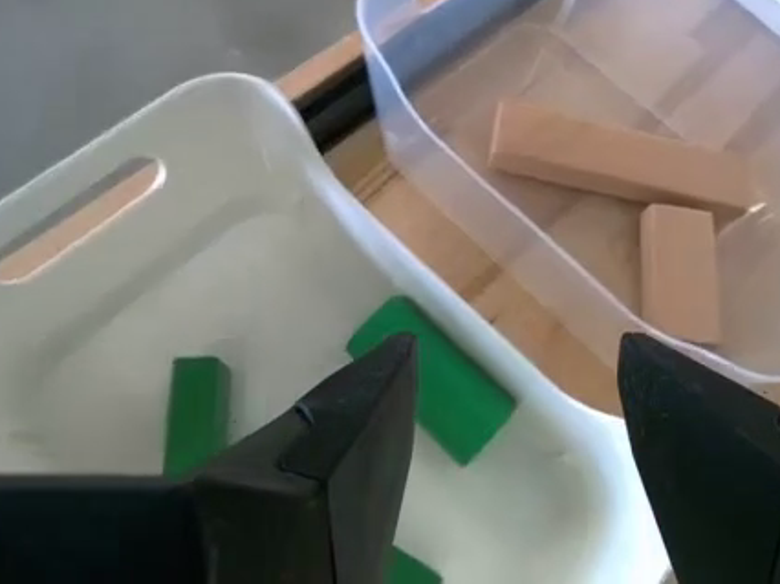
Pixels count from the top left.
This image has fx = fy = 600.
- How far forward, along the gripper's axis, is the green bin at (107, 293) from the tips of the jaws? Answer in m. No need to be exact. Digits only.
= 0.11
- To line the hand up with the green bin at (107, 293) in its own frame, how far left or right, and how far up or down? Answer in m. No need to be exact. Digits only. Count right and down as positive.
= (-0.15, 0.03)
